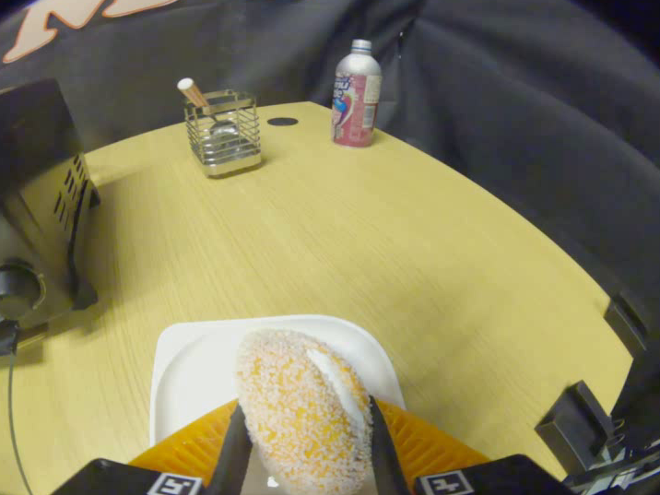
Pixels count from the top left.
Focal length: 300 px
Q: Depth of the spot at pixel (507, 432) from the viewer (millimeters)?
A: ~136 mm
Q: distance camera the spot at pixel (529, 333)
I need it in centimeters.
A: ~20.4 cm
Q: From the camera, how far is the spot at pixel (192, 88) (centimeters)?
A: ~22.0 cm
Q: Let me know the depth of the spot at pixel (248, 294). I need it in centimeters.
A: ~21.0 cm
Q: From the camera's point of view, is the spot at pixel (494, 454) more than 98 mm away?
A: yes
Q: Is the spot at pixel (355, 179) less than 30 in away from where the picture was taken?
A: yes
